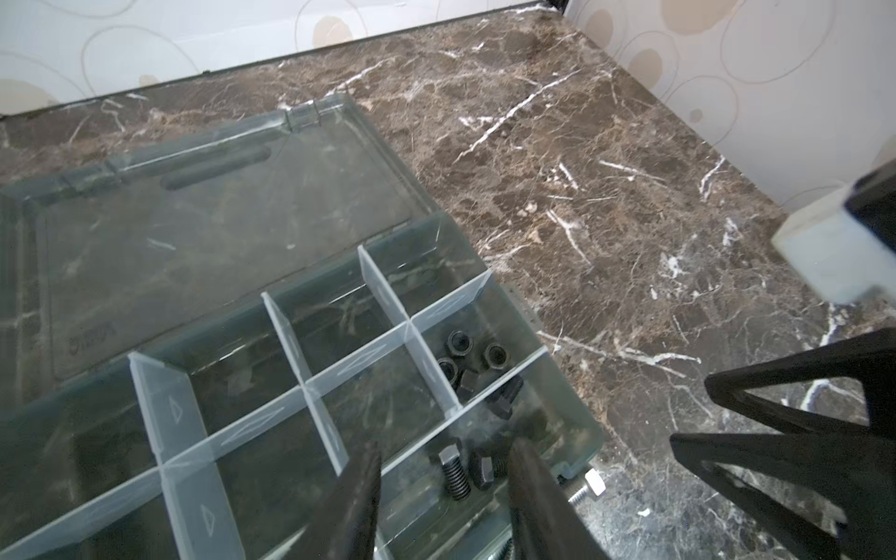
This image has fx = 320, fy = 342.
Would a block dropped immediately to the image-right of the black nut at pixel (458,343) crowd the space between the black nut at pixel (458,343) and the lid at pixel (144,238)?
no

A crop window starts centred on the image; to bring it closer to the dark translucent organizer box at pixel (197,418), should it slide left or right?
left

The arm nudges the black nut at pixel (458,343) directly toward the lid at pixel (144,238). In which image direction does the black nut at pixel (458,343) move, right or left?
left

